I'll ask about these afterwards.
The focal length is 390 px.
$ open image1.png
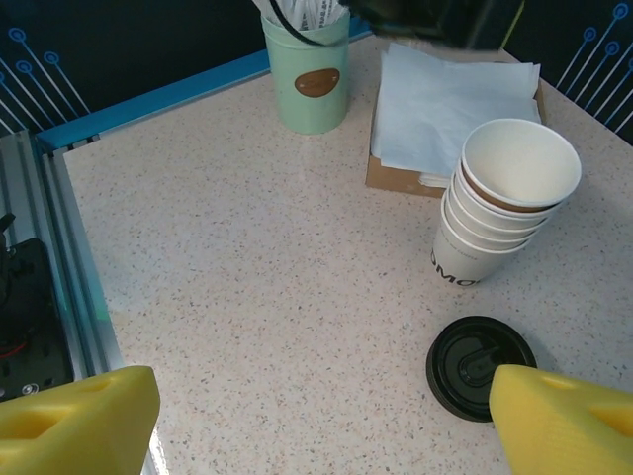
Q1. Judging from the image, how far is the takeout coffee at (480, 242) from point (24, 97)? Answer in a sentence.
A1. It comes to 25.2 in.

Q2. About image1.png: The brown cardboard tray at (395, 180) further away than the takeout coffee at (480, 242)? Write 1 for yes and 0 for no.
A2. 1

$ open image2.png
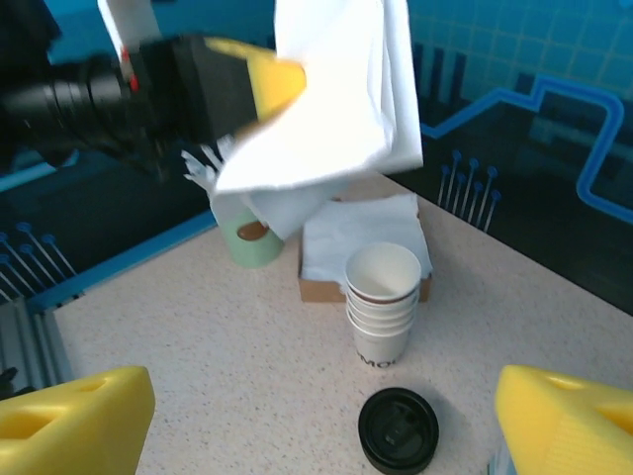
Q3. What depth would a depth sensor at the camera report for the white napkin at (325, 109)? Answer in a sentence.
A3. The depth is 8.6 in.

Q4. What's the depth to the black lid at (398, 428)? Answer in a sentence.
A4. I'd estimate 17.6 in.

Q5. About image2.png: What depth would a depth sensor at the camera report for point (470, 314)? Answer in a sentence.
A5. It's about 23.6 in away.

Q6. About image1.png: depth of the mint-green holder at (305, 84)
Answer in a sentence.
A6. The camera is 19.1 in from the mint-green holder at (305, 84).

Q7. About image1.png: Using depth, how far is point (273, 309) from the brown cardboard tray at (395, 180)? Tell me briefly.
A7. Roughly 8.5 in.

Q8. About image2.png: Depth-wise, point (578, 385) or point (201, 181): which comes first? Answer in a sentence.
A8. Point (578, 385) is closest.

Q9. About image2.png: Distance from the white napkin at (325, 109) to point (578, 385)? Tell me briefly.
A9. Straight line: 7.1 in.

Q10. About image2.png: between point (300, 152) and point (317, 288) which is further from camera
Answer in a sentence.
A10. It's point (317, 288).

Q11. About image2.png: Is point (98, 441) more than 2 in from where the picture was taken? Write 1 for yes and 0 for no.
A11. 1

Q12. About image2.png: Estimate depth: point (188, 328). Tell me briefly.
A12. Estimated at 24.5 in.

